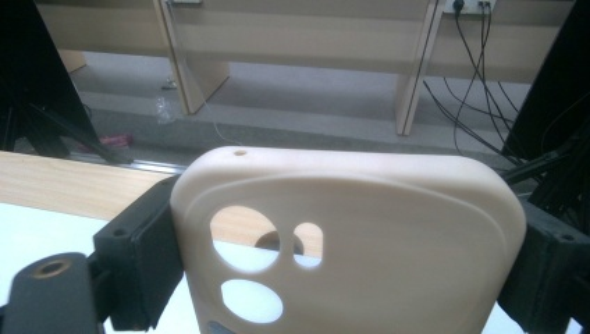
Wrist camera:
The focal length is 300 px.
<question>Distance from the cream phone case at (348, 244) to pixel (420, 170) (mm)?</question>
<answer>approximately 24 millimeters</answer>
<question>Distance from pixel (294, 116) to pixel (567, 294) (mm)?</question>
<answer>approximately 1722 millimeters</answer>
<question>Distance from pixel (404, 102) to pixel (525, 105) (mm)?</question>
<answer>approximately 572 millimeters</answer>
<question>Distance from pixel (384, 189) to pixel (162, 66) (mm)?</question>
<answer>approximately 2585 millimeters</answer>
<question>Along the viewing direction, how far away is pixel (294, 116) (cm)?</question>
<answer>approximately 175.5 centimeters</answer>
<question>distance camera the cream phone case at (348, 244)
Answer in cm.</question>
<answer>approximately 7.2 centimeters</answer>
